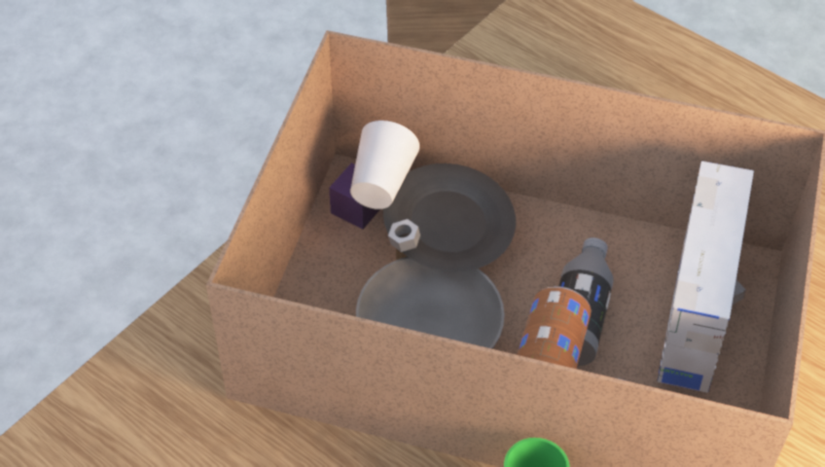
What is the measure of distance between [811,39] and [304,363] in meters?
2.261

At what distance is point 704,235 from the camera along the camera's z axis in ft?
4.907

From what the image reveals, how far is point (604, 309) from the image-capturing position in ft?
5.220

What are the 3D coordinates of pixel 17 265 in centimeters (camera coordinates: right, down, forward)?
(-84.0, 6.7, 287.1)

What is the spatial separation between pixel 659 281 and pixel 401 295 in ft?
1.053

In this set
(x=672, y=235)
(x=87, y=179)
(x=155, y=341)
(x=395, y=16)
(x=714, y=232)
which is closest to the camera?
(x=714, y=232)

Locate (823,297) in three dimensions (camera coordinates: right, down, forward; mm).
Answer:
(506, 78, 1663)

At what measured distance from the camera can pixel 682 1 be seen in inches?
134.45

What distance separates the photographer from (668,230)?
172.4 cm

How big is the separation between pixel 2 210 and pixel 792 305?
1994 millimetres

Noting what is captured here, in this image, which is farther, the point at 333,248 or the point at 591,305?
the point at 333,248

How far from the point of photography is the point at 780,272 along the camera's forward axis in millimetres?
1659

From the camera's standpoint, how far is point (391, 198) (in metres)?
1.619

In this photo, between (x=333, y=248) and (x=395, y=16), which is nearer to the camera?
(x=333, y=248)

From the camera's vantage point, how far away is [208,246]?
9.536ft

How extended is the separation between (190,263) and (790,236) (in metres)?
1.550

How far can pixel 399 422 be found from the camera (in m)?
1.498
